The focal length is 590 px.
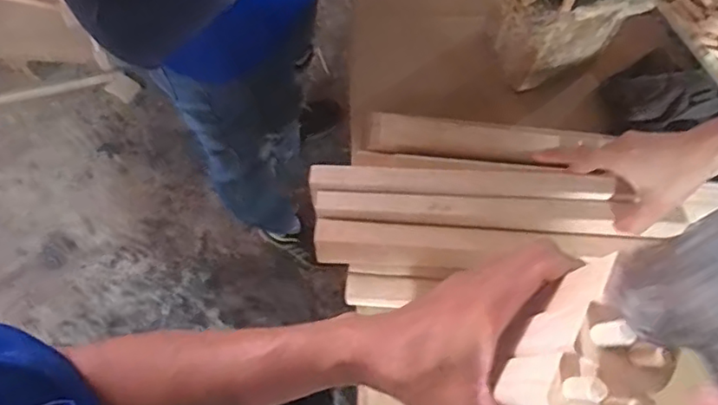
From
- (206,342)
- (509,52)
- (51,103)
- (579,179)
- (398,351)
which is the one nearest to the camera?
(398,351)

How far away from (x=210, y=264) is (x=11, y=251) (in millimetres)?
538

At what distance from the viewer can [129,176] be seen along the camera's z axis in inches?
59.99

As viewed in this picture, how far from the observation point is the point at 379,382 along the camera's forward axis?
1.228ft

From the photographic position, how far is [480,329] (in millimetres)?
352

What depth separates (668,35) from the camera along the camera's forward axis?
752mm

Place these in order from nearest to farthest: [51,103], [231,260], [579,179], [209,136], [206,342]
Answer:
[206,342] → [579,179] → [209,136] → [231,260] → [51,103]

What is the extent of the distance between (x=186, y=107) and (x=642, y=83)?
574mm

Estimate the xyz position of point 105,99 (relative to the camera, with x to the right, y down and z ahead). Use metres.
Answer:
(-0.682, -0.277, 1.597)

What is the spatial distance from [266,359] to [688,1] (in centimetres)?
70.3

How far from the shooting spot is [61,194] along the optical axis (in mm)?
1538

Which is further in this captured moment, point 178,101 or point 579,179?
point 178,101

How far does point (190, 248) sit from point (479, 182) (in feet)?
3.583

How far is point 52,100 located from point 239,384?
4.959 ft

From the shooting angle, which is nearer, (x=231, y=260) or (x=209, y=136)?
(x=209, y=136)

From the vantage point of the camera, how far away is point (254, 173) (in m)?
1.015

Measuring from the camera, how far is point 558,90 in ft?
2.462

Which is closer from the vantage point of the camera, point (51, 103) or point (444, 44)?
point (444, 44)

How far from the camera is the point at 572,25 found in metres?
0.627

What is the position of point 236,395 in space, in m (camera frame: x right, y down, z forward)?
(-0.081, 0.128, 0.394)

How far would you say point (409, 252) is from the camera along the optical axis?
609 mm

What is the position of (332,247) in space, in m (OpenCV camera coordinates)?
(-0.027, 0.046, 0.605)

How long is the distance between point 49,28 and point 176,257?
2.015 ft
